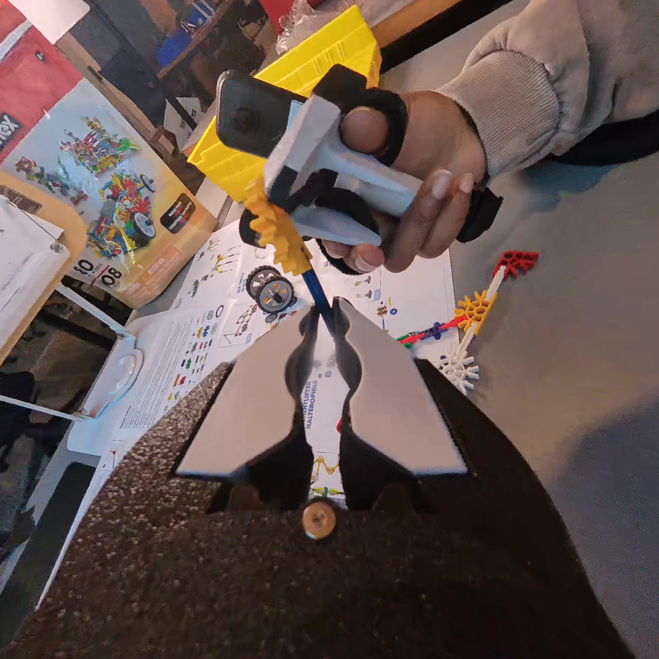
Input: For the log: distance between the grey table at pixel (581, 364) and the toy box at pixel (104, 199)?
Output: Around 60.5 cm.
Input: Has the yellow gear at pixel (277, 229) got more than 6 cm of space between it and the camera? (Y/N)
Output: Y
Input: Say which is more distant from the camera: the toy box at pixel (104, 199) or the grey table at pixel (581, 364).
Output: The toy box.
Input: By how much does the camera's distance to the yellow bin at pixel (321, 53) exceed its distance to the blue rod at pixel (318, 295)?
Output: By about 37.1 cm.
